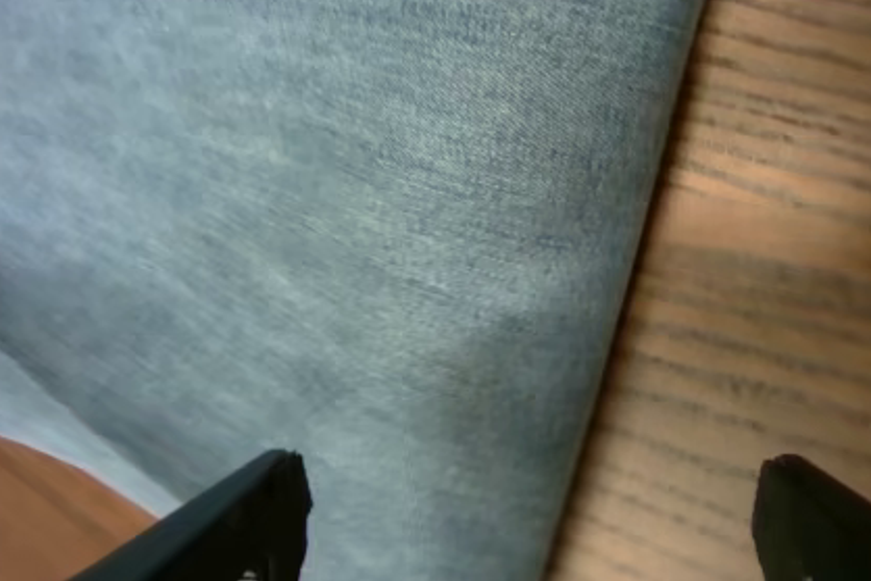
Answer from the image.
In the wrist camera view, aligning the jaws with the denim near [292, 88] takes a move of 57 millimetres left and 37 millimetres up.
